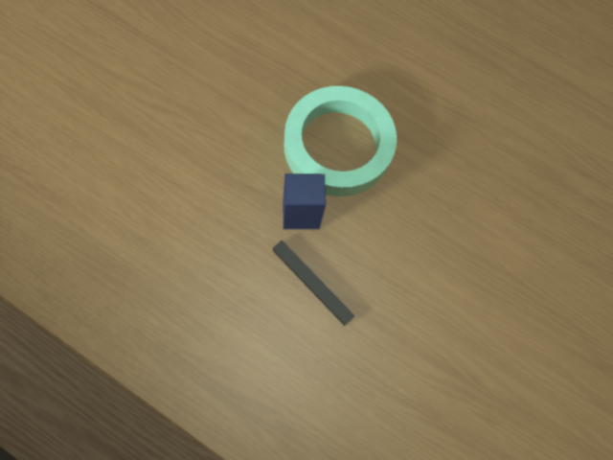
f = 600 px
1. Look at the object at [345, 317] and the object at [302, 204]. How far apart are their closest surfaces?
About 1.3 centimeters
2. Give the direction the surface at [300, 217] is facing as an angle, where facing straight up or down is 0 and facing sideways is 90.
About 90°
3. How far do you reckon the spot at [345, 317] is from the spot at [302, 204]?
About 11.0 centimeters
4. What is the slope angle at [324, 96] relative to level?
About 1°
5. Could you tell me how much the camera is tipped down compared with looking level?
About 71°
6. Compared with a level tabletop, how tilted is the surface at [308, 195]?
About 0°
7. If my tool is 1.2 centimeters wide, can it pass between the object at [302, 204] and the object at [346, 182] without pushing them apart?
No
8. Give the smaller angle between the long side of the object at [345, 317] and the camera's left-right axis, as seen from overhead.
About 47°
